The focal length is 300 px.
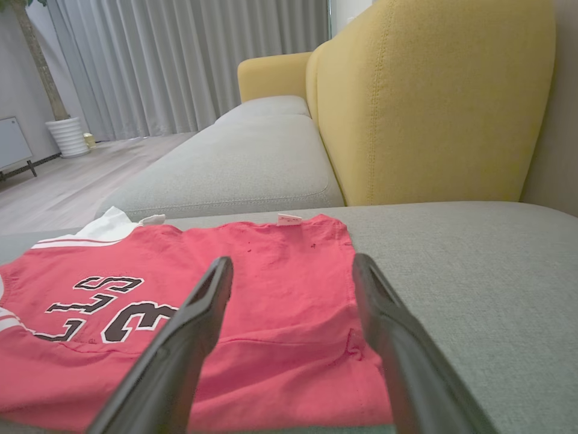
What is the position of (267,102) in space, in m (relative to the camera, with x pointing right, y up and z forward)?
(-0.159, 0.850, 2.275)

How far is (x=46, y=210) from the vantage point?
5.536 ft

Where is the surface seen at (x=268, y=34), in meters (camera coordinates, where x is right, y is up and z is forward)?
(-0.219, 1.980, 3.362)

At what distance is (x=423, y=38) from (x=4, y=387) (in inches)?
23.31

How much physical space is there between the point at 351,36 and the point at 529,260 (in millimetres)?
547

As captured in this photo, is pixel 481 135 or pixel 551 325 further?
pixel 481 135

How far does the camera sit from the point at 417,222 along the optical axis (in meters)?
0.371

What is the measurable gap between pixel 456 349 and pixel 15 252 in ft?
1.785

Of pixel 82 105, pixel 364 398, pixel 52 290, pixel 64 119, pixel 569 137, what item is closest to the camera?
pixel 364 398

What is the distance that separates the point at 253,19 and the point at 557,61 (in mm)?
3485

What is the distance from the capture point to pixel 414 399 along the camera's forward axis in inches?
2.31

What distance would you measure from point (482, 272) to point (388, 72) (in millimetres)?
343

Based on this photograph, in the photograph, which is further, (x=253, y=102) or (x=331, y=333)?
(x=253, y=102)

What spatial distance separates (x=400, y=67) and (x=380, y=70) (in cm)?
2.9

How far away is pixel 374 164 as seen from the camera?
538mm

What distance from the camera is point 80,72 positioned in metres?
3.506

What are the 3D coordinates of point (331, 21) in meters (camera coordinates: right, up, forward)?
(0.442, 2.029, 3.212)

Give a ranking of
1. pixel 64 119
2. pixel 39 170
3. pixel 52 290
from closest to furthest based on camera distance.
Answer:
pixel 52 290 < pixel 39 170 < pixel 64 119

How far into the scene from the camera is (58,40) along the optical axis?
336.0 cm

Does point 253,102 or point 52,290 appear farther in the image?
point 253,102

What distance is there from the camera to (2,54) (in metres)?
2.634

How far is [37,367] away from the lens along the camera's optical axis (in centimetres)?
19.5

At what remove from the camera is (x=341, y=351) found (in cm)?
18.4
